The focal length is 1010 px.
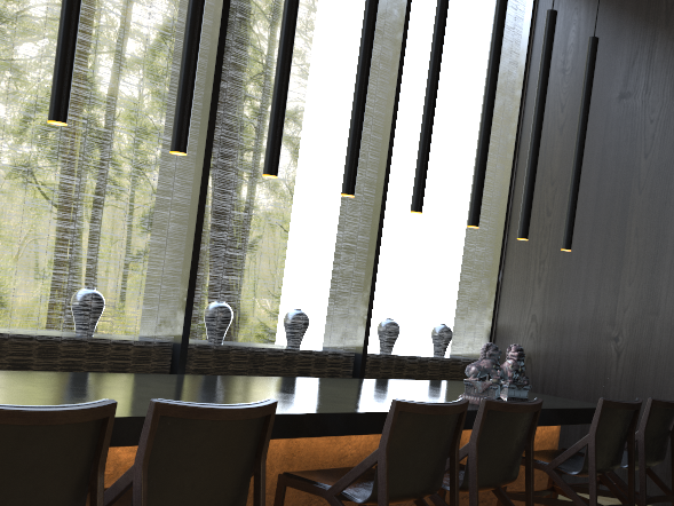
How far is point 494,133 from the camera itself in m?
7.73

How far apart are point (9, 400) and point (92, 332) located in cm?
177

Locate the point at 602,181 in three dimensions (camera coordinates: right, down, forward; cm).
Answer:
(189, -51, 715)

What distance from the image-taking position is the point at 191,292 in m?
5.31

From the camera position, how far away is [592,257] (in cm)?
713

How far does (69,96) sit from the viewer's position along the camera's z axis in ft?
10.9

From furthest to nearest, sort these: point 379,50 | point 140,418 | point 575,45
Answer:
point 575,45, point 379,50, point 140,418

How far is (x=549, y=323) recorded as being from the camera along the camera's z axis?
728 cm

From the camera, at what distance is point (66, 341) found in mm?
4835

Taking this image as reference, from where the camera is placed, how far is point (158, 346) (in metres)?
5.25

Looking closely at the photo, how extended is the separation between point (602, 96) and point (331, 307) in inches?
98.7

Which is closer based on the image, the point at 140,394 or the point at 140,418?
the point at 140,418

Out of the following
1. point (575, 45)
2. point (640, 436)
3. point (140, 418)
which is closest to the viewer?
point (140, 418)

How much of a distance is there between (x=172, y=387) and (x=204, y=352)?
1.44m

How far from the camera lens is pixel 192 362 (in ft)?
17.8

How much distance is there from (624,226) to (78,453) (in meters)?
5.28

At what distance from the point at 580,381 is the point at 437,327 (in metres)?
1.09

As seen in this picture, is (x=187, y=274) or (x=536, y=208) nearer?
(x=187, y=274)

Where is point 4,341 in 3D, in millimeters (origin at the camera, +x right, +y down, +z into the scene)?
(-1479, 399, 4595)

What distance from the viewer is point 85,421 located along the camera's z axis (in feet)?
7.94

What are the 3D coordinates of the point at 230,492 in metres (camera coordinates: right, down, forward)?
(-0.31, 0.69, 2.91)

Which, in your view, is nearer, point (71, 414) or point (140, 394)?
point (71, 414)

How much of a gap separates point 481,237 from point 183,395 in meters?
4.27
